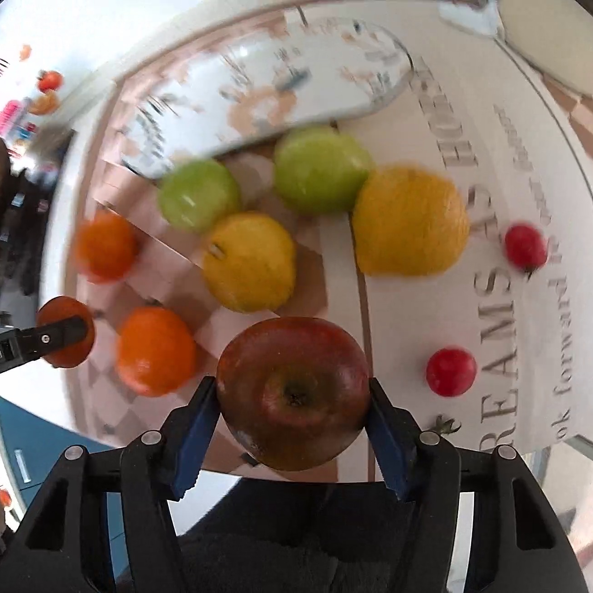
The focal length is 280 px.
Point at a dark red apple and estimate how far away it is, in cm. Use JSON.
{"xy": [293, 360], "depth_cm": 9.1}
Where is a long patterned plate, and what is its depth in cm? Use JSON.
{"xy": [268, 91], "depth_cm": 18.7}
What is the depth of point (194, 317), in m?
0.195
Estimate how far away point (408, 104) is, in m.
0.159
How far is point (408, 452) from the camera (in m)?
0.066
